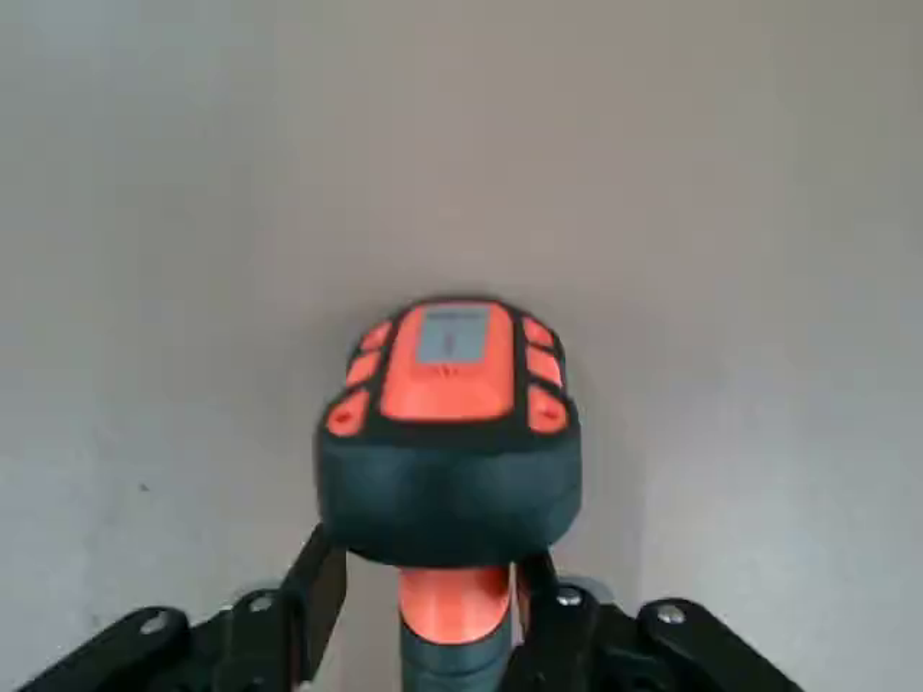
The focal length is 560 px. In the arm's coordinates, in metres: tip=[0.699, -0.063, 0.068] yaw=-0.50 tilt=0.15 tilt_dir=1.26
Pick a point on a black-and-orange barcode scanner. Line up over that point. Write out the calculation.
Black-and-orange barcode scanner: pixel (447, 450)
Spot straight below the gripper: (432, 543)
Gap right in the image ≈ 0.007 m
Gap up in the image ≈ 0.030 m
Image right, in the arm's axes = (cos(yaw), sin(yaw)) = (cos(-0.50), sin(-0.50)) = (0.878, -0.479)
Image up, in the arm's axes = (-sin(yaw), cos(yaw)) = (0.479, 0.878)
Move = gap right × image right + gap up × image up = 0.007 × (0.878, -0.479) + 0.030 × (0.479, 0.878) = (0.021, 0.023) m
Goal = tip + move = (0.699, -0.063) + (0.021, 0.023) = (0.720, -0.040) m
Distance to move = √(0.021² + 0.023²) = 0.031 m
Lined up already (within 0.02 m)? 0.031 ≥ 0.02, so no
